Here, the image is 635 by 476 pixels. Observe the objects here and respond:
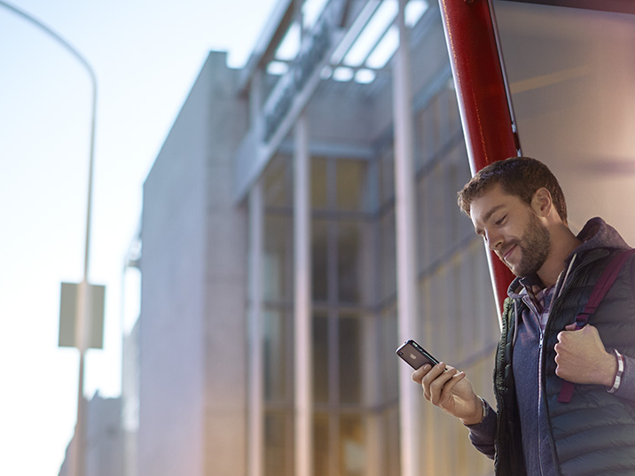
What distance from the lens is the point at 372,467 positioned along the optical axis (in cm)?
2640

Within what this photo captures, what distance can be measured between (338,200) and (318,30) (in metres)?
7.23

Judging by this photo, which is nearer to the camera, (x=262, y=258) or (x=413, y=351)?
(x=413, y=351)

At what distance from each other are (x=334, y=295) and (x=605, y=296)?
25.1 m

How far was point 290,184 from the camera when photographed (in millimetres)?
28089

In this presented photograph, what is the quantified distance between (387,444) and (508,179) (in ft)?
79.5

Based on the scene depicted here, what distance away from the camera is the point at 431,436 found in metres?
23.4

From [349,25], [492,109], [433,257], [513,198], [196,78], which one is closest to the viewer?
[513,198]

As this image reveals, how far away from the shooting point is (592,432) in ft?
8.34

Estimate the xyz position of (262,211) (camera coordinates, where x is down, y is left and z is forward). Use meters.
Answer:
(-0.65, 1.34, 27.15)

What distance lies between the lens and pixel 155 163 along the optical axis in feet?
115

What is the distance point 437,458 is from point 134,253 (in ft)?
61.0

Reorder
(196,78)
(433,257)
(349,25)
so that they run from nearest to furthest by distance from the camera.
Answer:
(349,25) → (433,257) → (196,78)

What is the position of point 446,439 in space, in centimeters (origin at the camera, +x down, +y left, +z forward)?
(416, -267, 2267)

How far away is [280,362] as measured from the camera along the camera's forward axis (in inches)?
1066

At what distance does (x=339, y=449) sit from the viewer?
26.5 metres

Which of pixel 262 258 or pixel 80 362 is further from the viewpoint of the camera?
pixel 262 258

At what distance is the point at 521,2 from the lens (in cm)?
359

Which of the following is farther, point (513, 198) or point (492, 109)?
point (492, 109)

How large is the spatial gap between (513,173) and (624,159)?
1.28 m

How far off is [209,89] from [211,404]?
815cm

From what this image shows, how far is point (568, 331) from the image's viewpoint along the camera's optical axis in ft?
8.14

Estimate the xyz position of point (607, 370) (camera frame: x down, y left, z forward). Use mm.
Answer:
(296, -650, 2460)
